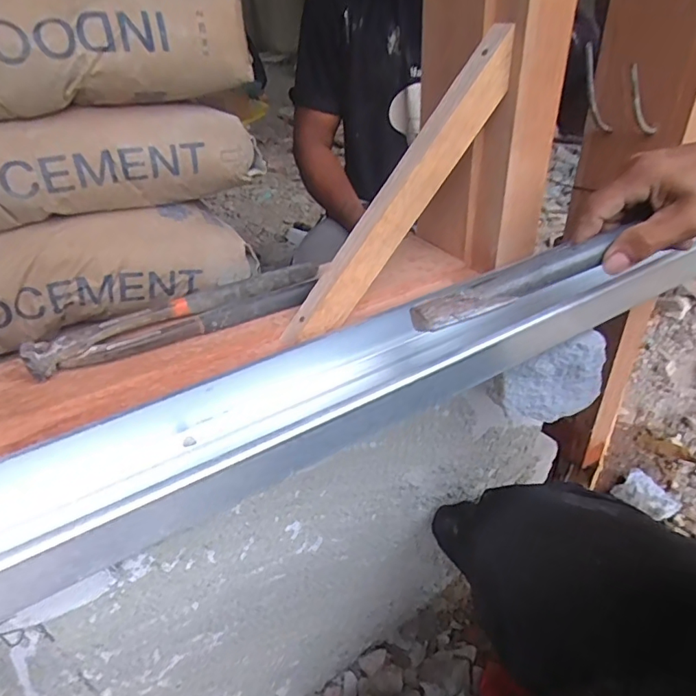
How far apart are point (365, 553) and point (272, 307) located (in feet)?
1.020

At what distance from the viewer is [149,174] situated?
672 mm

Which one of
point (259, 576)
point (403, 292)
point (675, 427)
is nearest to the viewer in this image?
point (403, 292)

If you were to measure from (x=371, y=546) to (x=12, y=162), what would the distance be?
23.30 inches

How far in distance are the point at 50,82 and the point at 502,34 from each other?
0.494 meters

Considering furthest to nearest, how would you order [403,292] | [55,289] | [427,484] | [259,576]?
1. [55,289]
2. [427,484]
3. [259,576]
4. [403,292]

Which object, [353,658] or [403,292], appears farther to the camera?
[353,658]

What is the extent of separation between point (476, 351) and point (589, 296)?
4.49 inches

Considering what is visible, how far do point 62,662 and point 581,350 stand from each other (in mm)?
478

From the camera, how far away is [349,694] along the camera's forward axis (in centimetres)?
65.4

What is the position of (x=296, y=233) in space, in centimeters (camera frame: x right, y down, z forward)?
(-17.0, -38.1, 173.1)

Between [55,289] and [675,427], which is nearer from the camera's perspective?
[55,289]

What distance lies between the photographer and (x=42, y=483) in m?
0.314

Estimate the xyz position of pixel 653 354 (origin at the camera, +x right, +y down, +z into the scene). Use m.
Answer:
(0.678, 0.014, 1.154)

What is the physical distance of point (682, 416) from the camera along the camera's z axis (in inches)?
39.39

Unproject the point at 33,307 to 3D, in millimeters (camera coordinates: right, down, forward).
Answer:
(-394, -50, 650)

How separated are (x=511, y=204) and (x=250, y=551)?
36.4cm

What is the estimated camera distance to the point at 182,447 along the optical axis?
13.16 inches

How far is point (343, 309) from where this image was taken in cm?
38.3

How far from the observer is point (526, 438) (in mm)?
633

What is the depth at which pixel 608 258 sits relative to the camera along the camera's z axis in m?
0.358

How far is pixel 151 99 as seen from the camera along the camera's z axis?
65.1 centimetres

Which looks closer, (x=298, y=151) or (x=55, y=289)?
(x=55, y=289)
